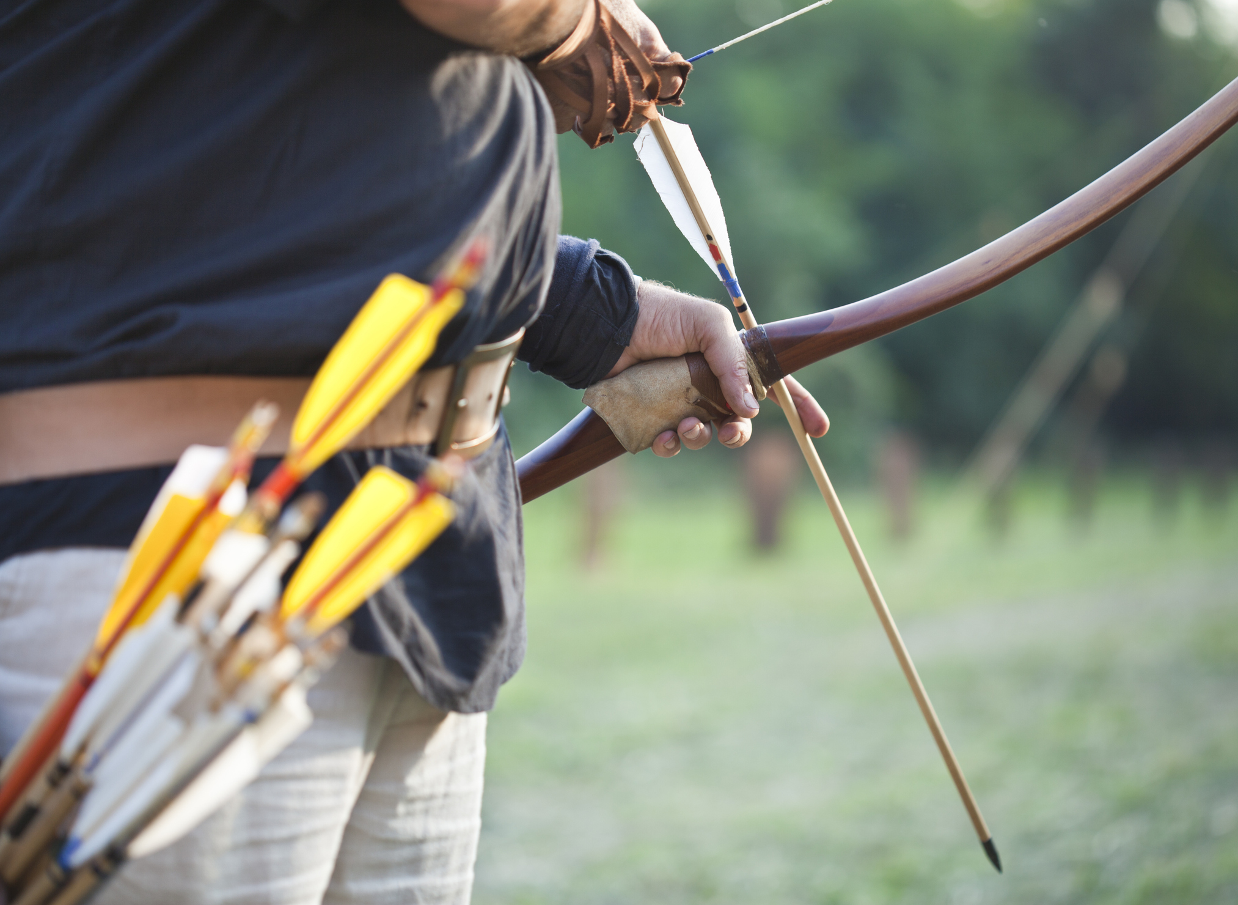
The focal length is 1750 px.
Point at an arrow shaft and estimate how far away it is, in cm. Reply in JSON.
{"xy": [828, 495], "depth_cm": 117.7}
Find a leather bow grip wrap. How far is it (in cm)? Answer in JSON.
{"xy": [660, 397], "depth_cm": 109.3}
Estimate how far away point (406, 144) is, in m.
0.834
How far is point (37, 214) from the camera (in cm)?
81.2
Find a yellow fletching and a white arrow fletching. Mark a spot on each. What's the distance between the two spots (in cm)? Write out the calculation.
Yellow fletching: pixel (362, 358), depth ≈ 73.6 cm
White arrow fletching: pixel (227, 772), depth ≈ 70.7 cm
Offset across the image ≈ 17.6 cm
Depth offset = 73.6 − 70.7 = 2.9 cm
Straight-line distance = √(offset across the image² + depth offset²) = √(17.6² + 2.9²) = 17.8 cm
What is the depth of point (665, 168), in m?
1.173
